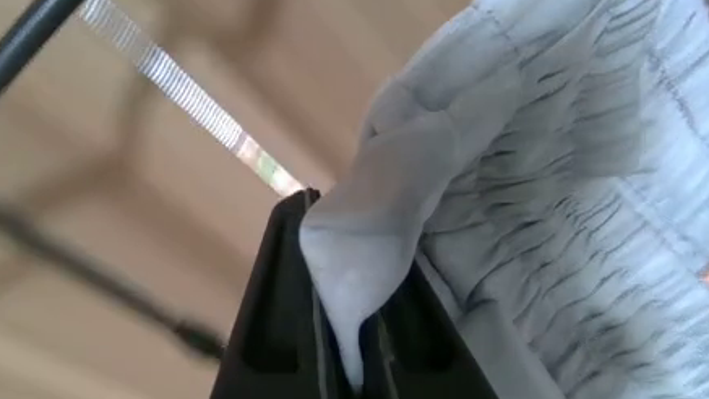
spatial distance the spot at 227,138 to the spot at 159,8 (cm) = 15.8
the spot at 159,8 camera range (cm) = 50.8
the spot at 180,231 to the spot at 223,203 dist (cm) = 7.1
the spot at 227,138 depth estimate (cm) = 60.8
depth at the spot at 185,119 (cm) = 58.0
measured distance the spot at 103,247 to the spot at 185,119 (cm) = 19.3
